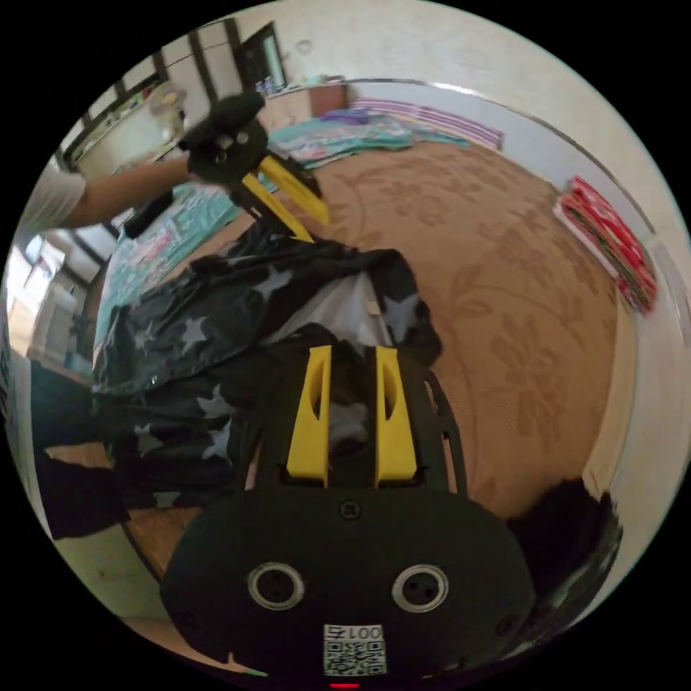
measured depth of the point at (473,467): 10 in.
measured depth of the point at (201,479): 11 in.
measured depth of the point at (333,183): 21 in.
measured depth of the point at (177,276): 18 in.
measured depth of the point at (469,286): 14 in.
